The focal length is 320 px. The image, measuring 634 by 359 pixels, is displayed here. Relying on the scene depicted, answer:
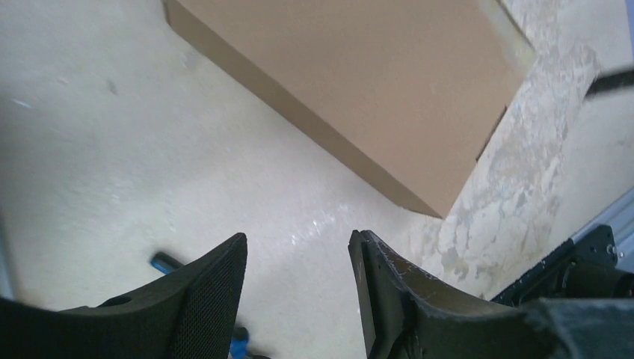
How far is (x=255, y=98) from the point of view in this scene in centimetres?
26.6

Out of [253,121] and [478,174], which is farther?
[478,174]

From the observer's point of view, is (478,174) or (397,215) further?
(478,174)

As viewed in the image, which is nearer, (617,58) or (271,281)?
(271,281)

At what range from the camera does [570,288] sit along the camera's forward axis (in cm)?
41.2

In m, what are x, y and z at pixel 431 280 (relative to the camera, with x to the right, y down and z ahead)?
(0.031, 0.027, 0.090)

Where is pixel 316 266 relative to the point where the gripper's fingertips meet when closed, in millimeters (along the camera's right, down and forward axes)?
(3, 55, 154)

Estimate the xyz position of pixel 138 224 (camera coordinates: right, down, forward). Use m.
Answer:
(-0.139, 0.032, 0.242)

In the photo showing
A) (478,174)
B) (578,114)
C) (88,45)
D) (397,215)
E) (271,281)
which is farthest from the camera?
(578,114)

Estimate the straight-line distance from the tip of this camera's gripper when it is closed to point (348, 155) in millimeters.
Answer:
134

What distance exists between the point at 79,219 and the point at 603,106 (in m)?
0.62

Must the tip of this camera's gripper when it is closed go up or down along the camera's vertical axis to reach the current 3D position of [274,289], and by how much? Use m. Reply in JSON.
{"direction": "down", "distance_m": 0.071}

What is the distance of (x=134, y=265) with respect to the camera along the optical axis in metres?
0.24

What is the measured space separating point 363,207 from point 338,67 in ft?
0.46

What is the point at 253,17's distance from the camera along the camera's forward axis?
0.20m

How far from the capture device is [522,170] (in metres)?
0.40

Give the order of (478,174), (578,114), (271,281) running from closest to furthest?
1. (271,281)
2. (478,174)
3. (578,114)

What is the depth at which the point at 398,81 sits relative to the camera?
0.24m

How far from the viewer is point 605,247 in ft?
1.51

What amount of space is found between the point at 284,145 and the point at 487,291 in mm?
310

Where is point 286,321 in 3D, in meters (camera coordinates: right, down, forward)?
(-0.033, 0.129, 0.296)

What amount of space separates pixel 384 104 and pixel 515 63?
14.3 centimetres

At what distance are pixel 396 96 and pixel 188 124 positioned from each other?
0.532 feet

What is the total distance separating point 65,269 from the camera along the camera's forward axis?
0.747ft

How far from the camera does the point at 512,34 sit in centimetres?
28.2

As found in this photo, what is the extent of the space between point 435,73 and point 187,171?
21.2 centimetres

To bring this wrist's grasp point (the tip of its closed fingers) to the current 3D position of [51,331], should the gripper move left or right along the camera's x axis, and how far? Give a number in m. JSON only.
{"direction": "left", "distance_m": 0.027}
